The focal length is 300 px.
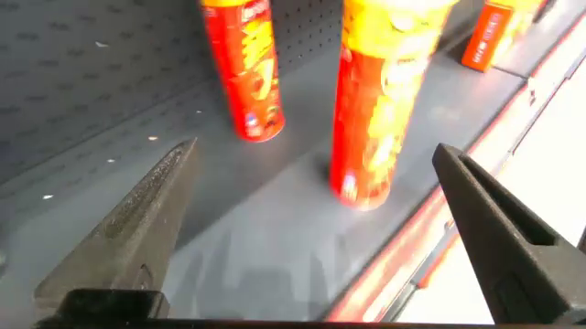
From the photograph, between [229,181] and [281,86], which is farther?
[281,86]

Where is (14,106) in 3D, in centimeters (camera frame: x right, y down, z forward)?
(-25.5, -5.9, 27.5)

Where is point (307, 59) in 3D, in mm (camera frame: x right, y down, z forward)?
(29, -198, 539)

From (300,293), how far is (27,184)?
305mm

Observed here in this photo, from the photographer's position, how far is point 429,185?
13.47 inches

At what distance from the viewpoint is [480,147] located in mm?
395

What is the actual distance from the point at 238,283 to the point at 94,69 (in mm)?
259

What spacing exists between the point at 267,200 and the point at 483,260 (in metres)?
0.242

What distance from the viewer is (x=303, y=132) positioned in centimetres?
41.1

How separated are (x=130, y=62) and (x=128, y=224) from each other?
30.9 centimetres

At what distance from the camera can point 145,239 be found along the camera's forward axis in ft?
0.265

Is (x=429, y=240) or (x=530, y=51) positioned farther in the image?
(x=530, y=51)

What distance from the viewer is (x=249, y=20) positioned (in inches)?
10.81

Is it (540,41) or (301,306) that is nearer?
(301,306)

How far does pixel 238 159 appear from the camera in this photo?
372mm

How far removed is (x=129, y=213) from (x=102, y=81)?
0.978ft

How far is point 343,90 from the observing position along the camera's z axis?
229 millimetres

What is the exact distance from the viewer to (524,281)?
0.248 ft

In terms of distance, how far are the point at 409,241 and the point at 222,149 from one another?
0.246 m

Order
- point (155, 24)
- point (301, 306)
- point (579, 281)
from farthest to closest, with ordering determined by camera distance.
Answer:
point (155, 24) → point (301, 306) → point (579, 281)

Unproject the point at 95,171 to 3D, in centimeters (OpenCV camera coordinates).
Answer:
(-23.0, 0.2, 35.2)

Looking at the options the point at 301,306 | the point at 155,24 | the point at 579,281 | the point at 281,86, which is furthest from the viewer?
the point at 281,86

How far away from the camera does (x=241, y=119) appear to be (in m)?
0.370
